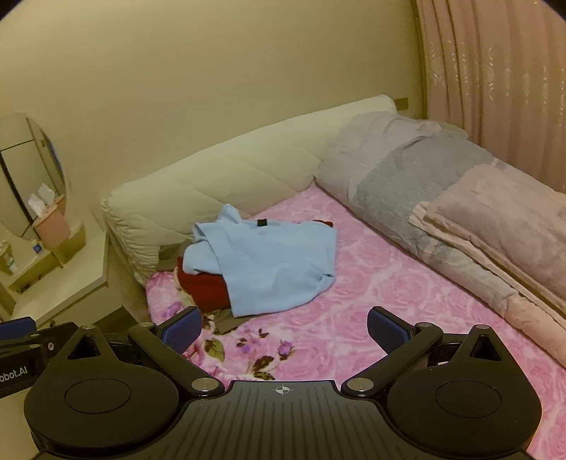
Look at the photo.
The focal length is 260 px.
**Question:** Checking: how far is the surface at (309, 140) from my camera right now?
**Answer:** Roughly 1010 mm.

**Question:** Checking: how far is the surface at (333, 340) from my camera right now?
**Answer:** Roughly 565 mm.

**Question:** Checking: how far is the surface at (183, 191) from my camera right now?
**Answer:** Roughly 875 mm.

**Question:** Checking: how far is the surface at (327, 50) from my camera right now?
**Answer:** Roughly 1005 mm.

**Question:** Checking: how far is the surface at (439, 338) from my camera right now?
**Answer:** Roughly 77 mm.

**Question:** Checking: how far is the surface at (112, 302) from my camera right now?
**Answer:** Roughly 756 mm.

